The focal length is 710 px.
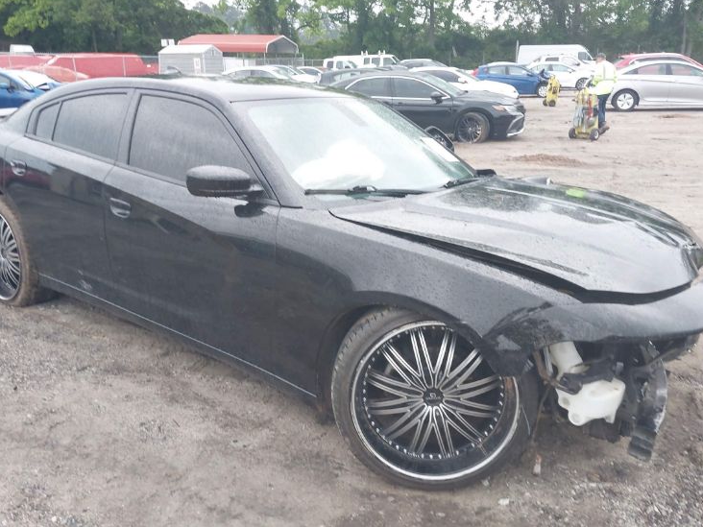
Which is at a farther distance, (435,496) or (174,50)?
(174,50)

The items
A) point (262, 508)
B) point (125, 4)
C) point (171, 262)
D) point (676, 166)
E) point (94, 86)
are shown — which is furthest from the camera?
point (125, 4)

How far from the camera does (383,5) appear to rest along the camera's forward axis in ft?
190

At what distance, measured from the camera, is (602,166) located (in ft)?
38.0

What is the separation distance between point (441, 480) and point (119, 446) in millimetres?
1463

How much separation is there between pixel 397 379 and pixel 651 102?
858 inches

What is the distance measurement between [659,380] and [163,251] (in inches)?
92.4

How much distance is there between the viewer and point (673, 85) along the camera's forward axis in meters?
21.6

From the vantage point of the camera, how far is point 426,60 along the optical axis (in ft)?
120

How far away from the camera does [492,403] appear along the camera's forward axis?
2.78 meters

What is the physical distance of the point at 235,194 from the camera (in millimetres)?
3141

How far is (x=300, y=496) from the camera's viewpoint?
9.38 ft

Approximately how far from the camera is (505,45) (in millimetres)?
59154

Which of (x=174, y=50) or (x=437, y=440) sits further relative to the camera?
(x=174, y=50)

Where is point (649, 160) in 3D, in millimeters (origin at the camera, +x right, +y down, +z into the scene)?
(5103, -1759, 12162)

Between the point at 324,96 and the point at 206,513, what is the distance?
7.61ft

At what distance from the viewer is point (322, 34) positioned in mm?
61068

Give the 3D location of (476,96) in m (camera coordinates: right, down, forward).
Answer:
(2.63, -3.51, 14.89)

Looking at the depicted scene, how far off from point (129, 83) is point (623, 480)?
3.27 m

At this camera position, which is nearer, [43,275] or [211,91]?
[211,91]

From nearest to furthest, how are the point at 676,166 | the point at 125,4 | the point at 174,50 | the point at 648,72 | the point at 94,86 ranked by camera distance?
the point at 94,86 → the point at 676,166 → the point at 648,72 → the point at 174,50 → the point at 125,4

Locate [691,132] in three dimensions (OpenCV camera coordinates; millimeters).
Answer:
(7794, -2991, 16279)

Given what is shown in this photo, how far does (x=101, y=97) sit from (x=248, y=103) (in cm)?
113
